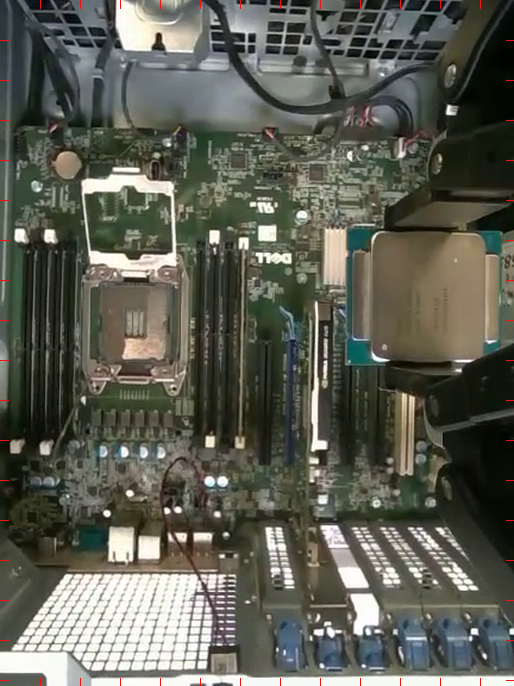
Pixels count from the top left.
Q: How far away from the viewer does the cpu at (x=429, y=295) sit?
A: approximately 15.4 cm
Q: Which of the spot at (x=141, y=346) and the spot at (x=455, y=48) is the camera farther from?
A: the spot at (x=141, y=346)
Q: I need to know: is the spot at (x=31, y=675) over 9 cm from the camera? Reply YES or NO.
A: YES
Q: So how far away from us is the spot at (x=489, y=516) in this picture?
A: approximately 8.9 cm
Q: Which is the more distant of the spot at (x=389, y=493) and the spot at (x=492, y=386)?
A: the spot at (x=389, y=493)
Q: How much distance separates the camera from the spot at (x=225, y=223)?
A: approximately 34.5 cm
